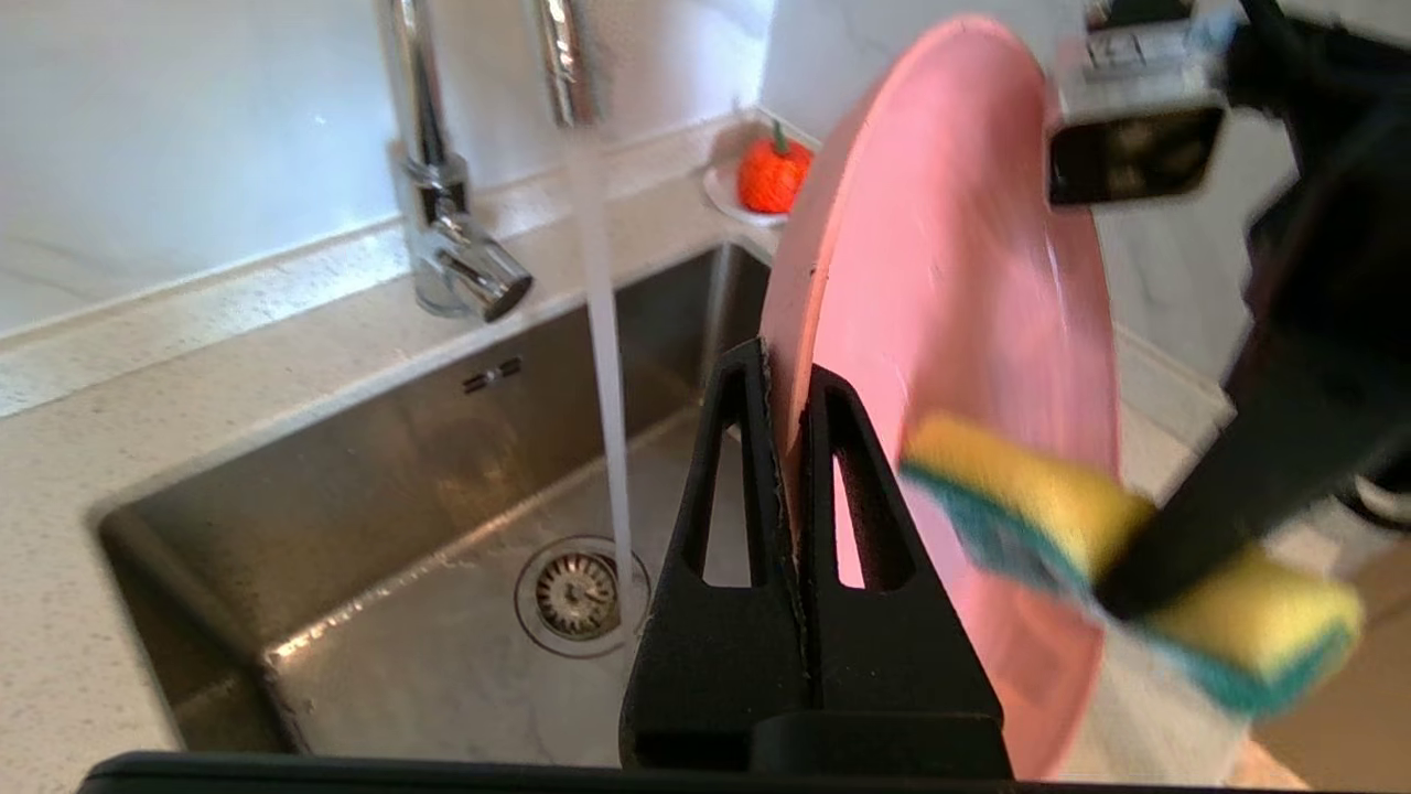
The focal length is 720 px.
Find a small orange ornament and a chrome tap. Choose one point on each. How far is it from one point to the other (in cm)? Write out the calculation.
Small orange ornament: at (772, 178), depth ≈ 65.3 cm
Chrome tap: at (435, 165), depth ≈ 45.9 cm
Gap in the image plane ≈ 24.0 cm
Depth gap = 65.3 − 45.9 = 19.4 cm
Distance = √(gap in the image plane² + depth gap²) = √(24.0² + 19.4²) = 30.9 cm
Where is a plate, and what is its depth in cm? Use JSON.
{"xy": [948, 298], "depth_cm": 21.5}
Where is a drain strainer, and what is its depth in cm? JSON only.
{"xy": [579, 597], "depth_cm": 67.1}
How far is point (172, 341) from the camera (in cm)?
47.8
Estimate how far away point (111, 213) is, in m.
0.418
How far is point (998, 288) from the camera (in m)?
0.228
